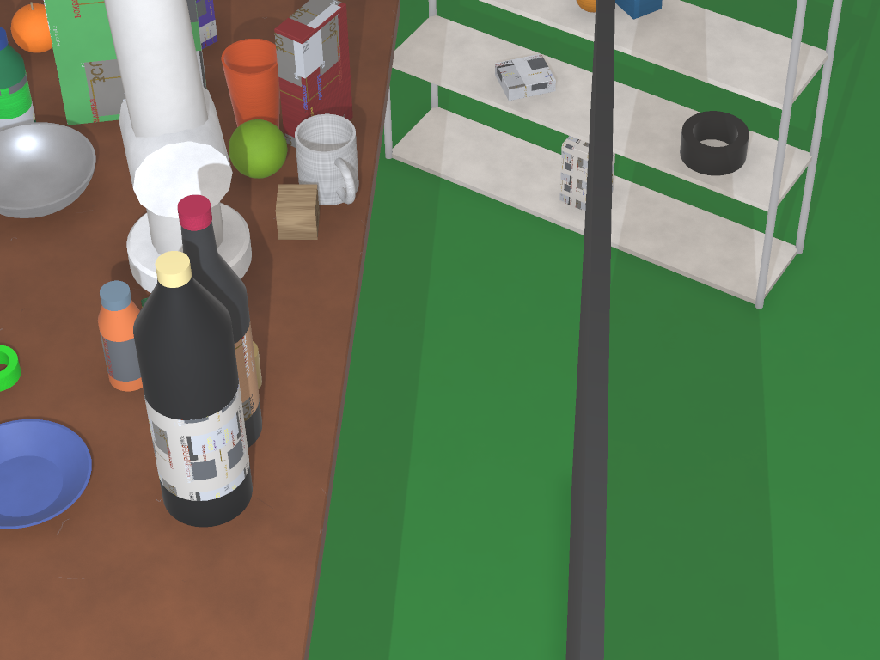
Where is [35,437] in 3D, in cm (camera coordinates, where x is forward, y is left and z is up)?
(198.3, 40.3, -10.8)

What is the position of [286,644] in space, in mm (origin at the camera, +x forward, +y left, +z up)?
(1820, 140, -288)

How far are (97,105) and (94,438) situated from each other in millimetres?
500

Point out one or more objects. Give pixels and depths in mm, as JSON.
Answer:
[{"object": "bottle", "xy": [119, 336], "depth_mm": 1986}, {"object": "bowl", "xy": [42, 168], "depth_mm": 2283}]

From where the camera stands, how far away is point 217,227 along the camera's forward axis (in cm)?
212.6

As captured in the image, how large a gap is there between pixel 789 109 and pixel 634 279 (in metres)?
0.499

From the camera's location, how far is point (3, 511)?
75.98 inches

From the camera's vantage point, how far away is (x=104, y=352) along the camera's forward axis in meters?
2.020

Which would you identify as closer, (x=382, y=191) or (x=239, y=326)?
(x=239, y=326)

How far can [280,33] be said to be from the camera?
7.206 ft

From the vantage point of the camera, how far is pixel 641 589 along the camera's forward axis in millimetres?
3033

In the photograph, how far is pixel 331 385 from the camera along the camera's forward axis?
6.712 ft

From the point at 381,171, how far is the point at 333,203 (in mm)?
1489

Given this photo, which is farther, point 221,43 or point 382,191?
point 382,191

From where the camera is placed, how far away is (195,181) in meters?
2.031

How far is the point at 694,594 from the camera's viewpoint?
3.025m

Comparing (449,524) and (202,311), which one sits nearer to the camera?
(202,311)

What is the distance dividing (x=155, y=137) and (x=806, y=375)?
163.4 cm
